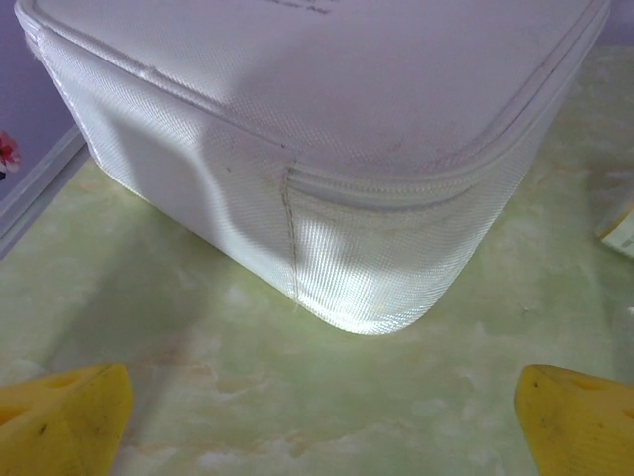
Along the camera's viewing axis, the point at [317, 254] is fourteen centimetres out.
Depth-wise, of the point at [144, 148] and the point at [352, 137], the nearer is the point at [352, 137].
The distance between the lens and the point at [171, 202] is twenty centimetres.
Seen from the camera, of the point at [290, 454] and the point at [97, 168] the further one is the point at [97, 168].
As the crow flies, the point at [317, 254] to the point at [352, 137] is four centimetres.
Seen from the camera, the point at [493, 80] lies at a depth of fourteen centimetres.
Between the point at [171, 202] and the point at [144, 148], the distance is three centimetres.
